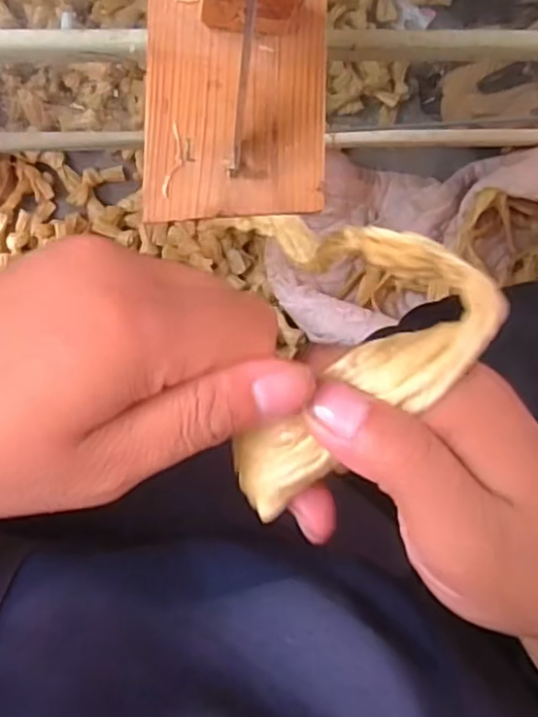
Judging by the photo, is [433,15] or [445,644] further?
[433,15]

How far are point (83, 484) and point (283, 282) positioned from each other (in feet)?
1.850

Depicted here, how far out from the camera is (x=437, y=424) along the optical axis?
0.192 m

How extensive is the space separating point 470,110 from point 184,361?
70.2 cm

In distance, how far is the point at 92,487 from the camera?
168 millimetres

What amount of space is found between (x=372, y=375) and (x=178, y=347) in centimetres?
6.0

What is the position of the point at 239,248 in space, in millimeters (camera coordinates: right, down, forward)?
(-39, -134, 746)

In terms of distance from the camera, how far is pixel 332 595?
25.2 centimetres

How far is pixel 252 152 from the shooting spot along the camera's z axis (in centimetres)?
30.1

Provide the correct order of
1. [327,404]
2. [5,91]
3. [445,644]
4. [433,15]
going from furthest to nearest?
[433,15] > [5,91] > [445,644] > [327,404]

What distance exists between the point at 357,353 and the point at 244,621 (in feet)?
0.356

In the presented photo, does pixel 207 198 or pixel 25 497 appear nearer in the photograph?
pixel 25 497

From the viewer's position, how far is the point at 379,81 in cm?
76.7

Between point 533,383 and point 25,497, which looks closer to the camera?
point 25,497

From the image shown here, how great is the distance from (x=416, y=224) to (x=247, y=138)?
51.4 centimetres

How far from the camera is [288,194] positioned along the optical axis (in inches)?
12.03

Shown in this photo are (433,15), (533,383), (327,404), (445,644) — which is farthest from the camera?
(433,15)

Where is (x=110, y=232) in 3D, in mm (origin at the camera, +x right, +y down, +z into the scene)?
(-192, -153, 735)

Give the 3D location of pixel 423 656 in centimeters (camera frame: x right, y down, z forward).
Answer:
(4.9, 9.6, 23.9)

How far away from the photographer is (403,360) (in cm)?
19.1

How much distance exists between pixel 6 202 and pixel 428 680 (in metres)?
0.656

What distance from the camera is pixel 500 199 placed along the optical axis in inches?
29.73

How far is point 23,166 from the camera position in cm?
69.8
